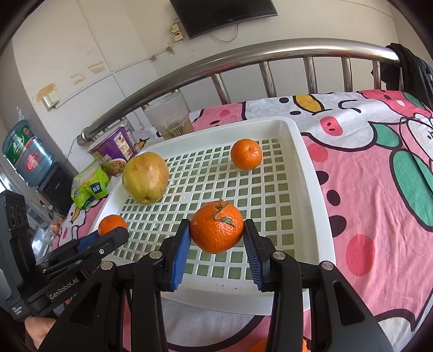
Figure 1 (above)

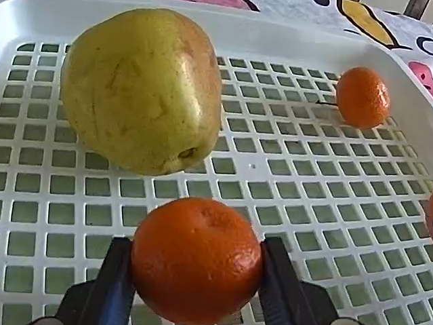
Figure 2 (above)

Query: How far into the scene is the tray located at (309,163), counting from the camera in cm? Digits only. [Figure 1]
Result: 15.3
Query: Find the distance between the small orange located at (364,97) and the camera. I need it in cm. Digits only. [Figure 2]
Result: 23.8
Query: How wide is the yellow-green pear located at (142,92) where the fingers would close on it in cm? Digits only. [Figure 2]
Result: 6.7
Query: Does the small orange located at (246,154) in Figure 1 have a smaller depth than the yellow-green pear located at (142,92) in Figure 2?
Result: No
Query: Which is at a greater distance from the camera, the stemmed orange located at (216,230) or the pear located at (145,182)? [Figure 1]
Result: pear
